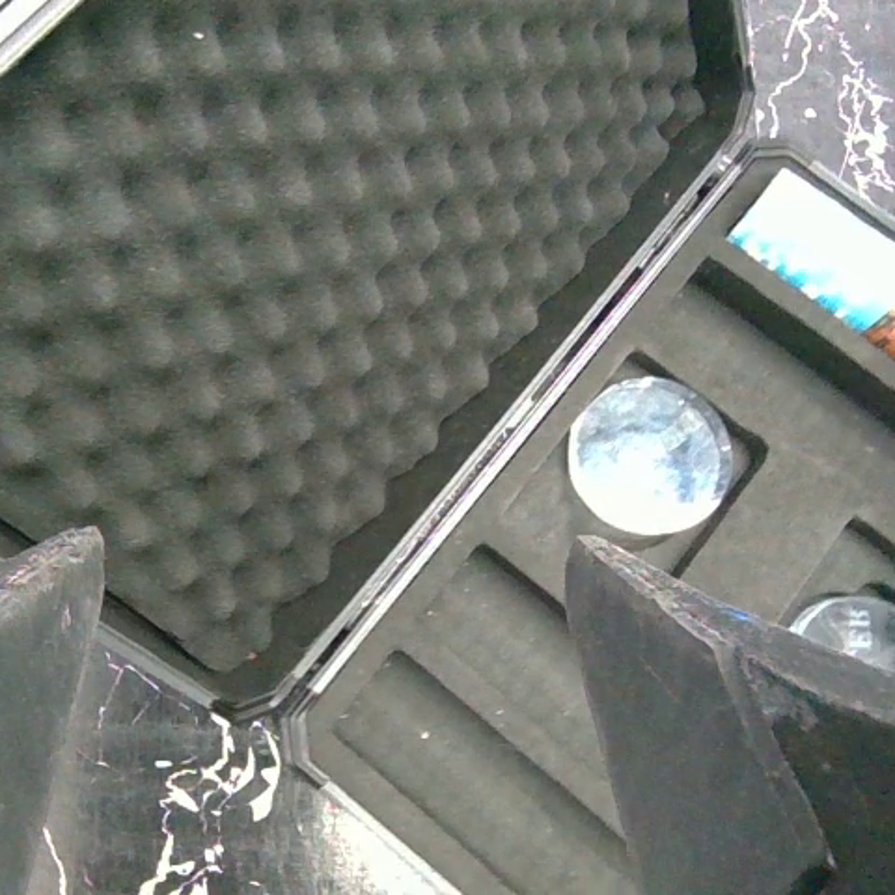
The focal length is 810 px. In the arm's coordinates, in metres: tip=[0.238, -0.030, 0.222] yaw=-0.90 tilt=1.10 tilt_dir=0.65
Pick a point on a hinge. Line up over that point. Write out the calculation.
Hinge: at (498, 429)
Spot straight below the gripper: (318, 593)
Error right in the image ≈ 0.068 m
Error up in the image ≈ 0.061 m
Image right, in the arm's axes = (cos(yaw), sin(yaw)) = (cos(-0.90), sin(-0.90)) = (0.622, -0.783)
Image up, in the arm's axes = (-sin(yaw), cos(yaw)) = (0.783, 0.622)
Move = error right × image right + error up × image up = 0.068 × (0.622, -0.783) + 0.061 × (0.783, 0.622) = (0.090, -0.015) m
Goal = tip + move = (0.238, -0.030) + (0.090, -0.015) = (0.328, -0.045) m
Distance to move = √(0.090² + (-0.015)²) = 0.091 m
Already lined up (within 0.02 m)? 0.091 ≥ 0.02, so no
